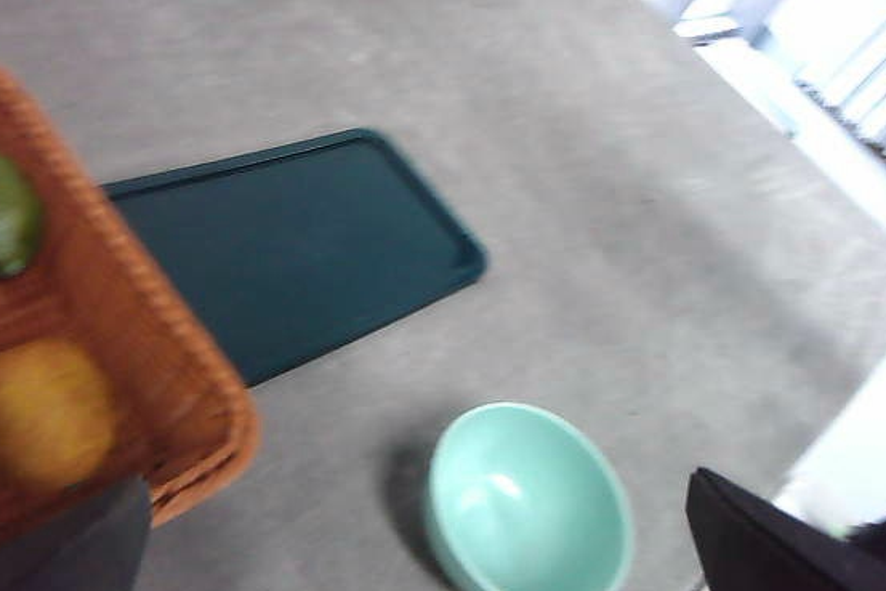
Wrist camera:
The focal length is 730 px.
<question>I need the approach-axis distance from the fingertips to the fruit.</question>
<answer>183 mm</answer>
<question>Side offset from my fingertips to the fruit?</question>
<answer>Left by 166 mm</answer>
